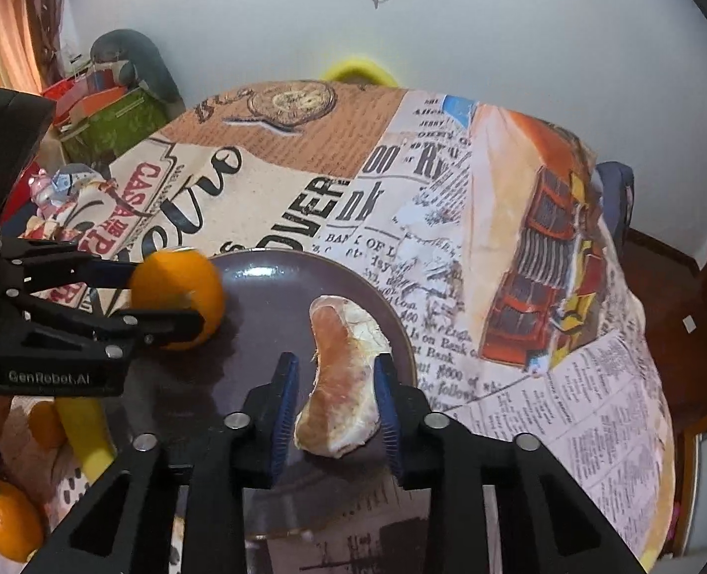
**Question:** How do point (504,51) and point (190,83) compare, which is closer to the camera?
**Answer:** point (504,51)

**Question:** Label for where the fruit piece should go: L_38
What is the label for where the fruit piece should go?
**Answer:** L_38

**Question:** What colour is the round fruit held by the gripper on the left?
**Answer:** Orange

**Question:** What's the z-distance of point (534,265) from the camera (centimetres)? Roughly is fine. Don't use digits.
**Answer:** twenty-two centimetres

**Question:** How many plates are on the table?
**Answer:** There is one plate on the table.

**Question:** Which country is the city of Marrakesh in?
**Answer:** Morocco

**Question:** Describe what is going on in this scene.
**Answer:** Black grippers are working over a table covered with a newspaper-style printed cloth. One holds a round orange fruit at the left, while another has its jaws on either side of a pale, peeled-looking citrus piece on a dark plate. A plain wall and some cluttered items are in the background.

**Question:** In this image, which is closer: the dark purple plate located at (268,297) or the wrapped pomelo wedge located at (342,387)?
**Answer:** the wrapped pomelo wedge

